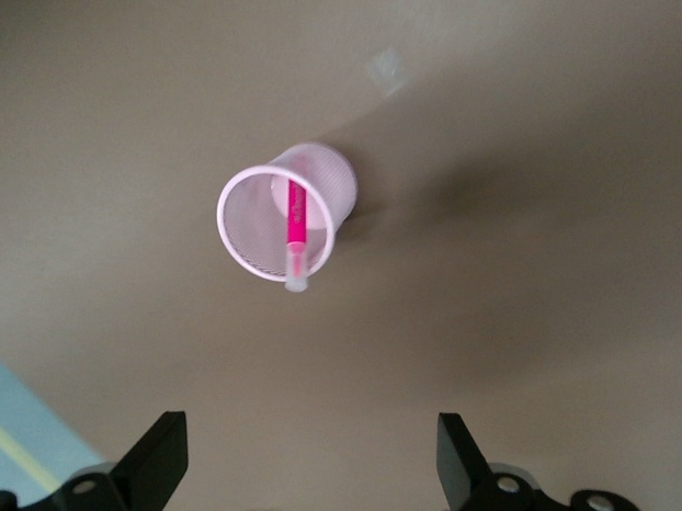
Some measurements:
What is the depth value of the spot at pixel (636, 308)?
around 36.1 centimetres

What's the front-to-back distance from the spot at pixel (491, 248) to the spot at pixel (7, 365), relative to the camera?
around 26.4 centimetres

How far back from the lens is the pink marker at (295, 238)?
around 30.7 centimetres

